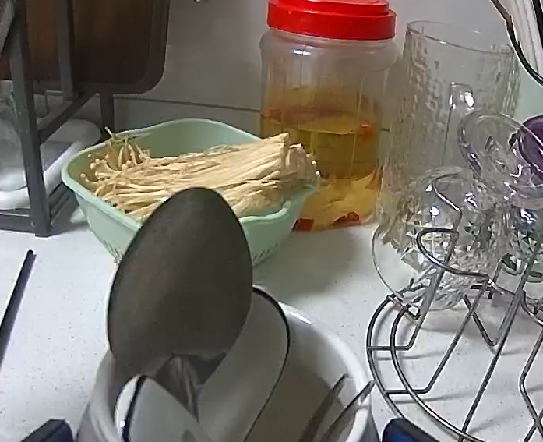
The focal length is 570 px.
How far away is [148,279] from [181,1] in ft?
1.568

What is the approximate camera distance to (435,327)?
346 millimetres

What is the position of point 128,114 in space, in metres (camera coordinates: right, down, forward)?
(-0.141, -0.109, 0.564)

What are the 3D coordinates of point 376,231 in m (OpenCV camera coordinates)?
(0.078, 0.007, 0.426)

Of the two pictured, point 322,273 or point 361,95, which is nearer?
point 322,273

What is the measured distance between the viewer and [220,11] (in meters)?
0.538

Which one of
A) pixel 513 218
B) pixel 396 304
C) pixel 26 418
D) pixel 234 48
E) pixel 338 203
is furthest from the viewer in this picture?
pixel 234 48

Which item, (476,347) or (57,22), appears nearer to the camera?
(476,347)

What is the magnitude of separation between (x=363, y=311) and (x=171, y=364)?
0.256 meters

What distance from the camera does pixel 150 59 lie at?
457 millimetres

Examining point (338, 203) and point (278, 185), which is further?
point (338, 203)

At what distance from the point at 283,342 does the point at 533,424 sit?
221 millimetres

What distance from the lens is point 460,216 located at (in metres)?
0.292

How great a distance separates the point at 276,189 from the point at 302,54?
0.532 feet

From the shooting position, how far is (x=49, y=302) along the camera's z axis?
0.336 meters

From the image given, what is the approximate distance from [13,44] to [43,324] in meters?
0.176

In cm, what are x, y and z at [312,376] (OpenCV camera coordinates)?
(1.0, 3.5, 12.9)

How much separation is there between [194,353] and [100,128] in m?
0.447

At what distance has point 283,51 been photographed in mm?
461

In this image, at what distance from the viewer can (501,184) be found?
27.1 cm

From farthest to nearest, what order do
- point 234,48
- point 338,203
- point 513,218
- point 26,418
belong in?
point 234,48, point 338,203, point 513,218, point 26,418

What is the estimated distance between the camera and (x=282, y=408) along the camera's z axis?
0.414 ft

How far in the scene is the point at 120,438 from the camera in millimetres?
100
